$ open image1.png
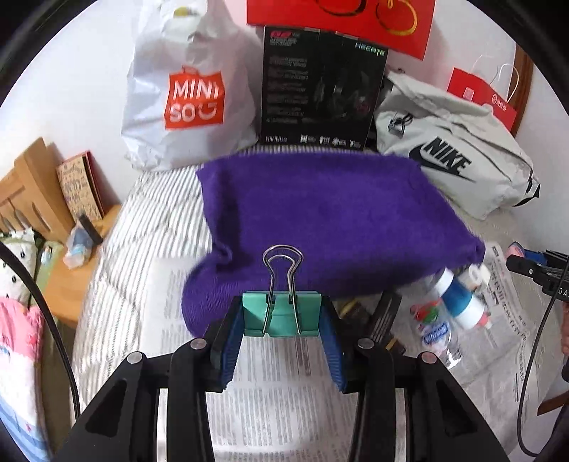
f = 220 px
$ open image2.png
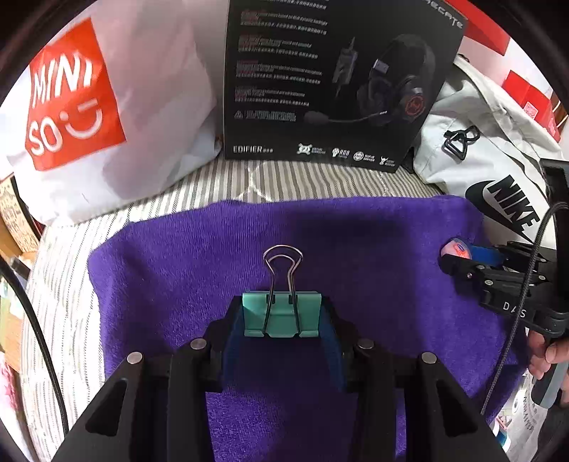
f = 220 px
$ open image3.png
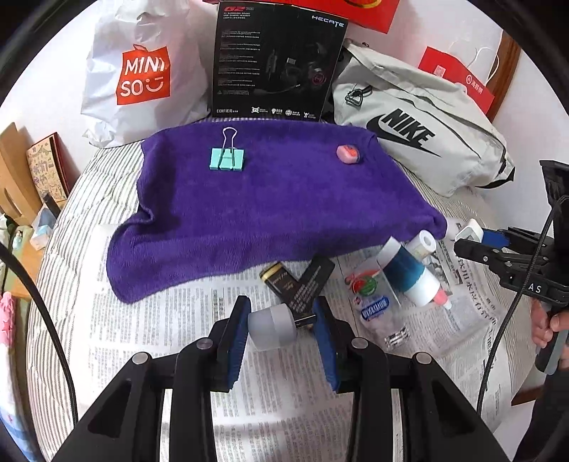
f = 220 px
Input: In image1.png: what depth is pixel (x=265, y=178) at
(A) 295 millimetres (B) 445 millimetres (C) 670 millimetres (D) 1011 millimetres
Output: (A) 295 millimetres
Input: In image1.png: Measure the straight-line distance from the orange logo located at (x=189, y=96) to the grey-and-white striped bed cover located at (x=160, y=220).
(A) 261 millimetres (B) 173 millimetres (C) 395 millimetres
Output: (B) 173 millimetres
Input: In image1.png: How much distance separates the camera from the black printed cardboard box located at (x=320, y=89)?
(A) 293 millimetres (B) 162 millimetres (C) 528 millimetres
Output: (A) 293 millimetres
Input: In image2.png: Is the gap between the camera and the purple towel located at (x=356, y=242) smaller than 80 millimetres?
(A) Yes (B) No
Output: (B) No
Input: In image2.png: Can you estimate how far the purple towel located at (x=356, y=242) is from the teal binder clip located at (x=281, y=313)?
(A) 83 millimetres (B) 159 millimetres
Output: (A) 83 millimetres
